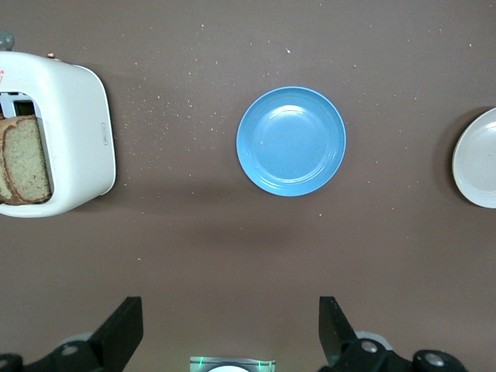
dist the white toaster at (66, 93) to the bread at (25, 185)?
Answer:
I'd say 137 millimeters.
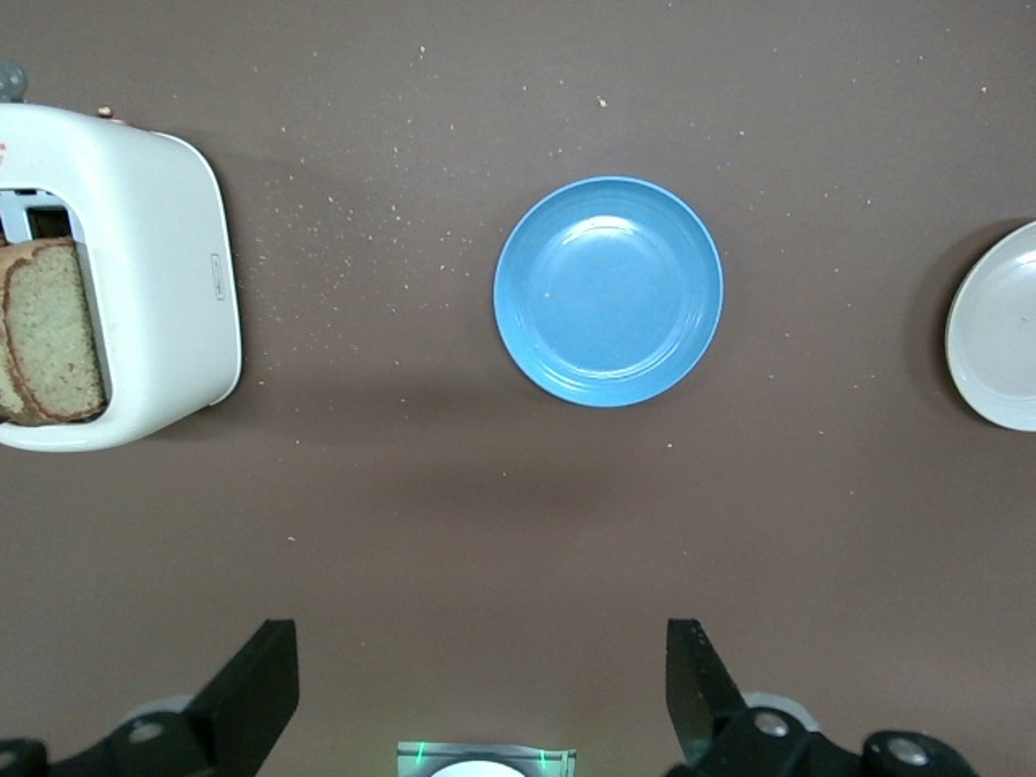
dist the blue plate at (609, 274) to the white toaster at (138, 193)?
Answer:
I'd say 360 millimeters.
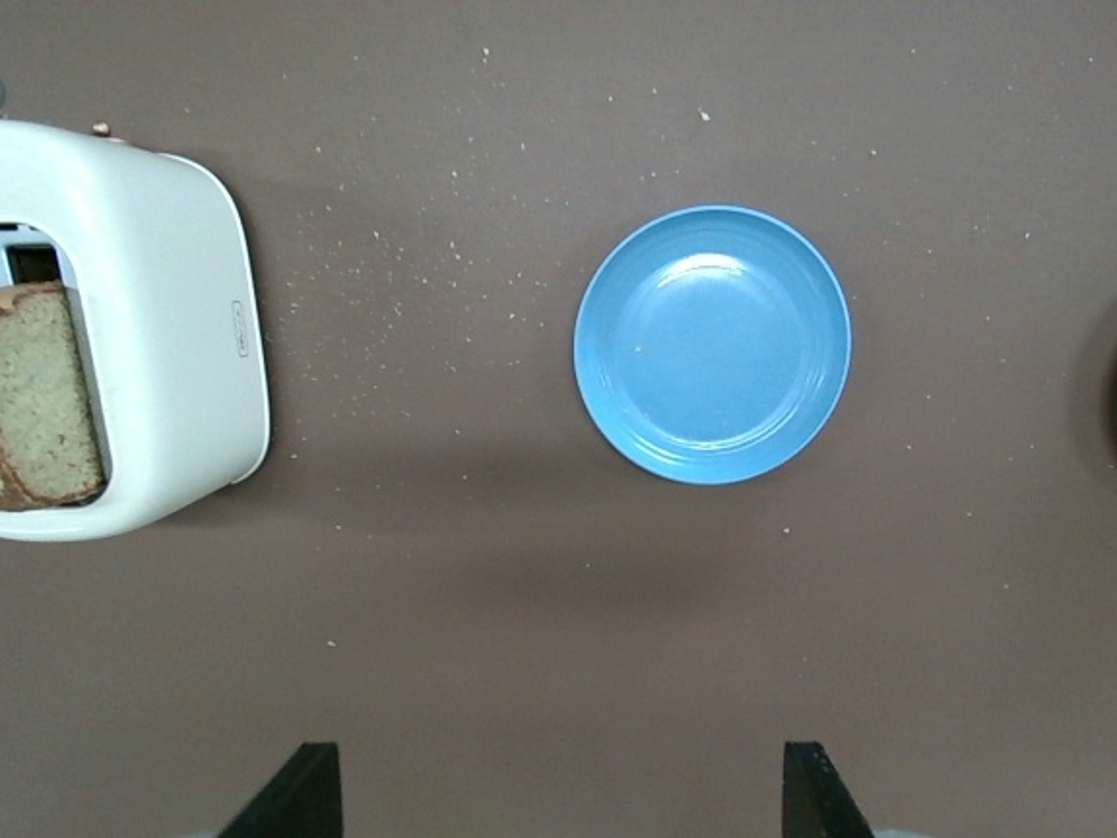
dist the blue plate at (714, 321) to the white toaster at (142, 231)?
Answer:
I'd say 360 millimeters.
